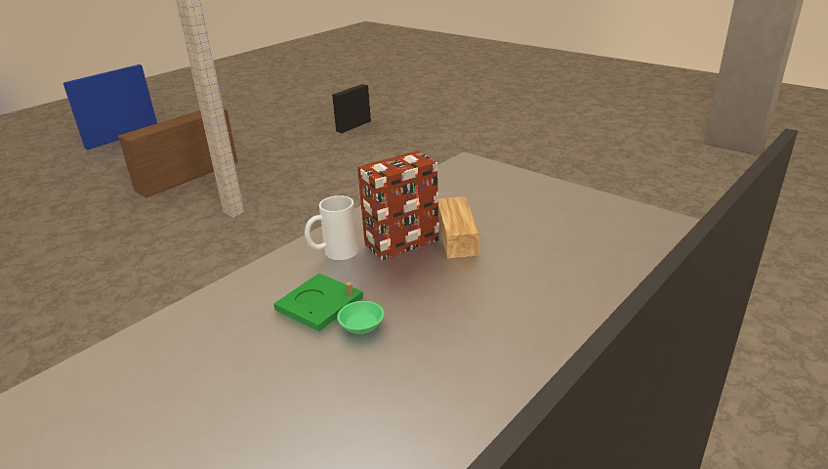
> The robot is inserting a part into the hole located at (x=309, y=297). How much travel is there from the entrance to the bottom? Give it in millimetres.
4
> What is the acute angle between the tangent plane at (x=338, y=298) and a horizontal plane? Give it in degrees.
0
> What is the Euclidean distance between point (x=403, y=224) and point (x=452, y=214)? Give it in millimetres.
111
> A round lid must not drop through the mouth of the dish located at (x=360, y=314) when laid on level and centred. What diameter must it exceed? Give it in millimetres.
69
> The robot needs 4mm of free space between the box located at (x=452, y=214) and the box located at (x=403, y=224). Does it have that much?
yes
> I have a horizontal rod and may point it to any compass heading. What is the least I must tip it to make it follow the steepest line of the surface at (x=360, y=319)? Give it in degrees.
0
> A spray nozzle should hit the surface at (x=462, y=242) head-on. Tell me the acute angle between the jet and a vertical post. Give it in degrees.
90
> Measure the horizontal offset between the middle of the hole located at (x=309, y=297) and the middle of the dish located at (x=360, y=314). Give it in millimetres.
110
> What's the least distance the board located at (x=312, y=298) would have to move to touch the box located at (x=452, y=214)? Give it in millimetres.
193
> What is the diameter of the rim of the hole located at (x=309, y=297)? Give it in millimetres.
51
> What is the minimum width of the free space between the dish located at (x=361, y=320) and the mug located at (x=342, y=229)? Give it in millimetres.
167
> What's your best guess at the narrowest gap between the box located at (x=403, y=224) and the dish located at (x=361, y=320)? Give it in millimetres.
154
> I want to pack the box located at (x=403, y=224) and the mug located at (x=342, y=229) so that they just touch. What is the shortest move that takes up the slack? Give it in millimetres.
16
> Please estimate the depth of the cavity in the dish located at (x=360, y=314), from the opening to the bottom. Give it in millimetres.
15
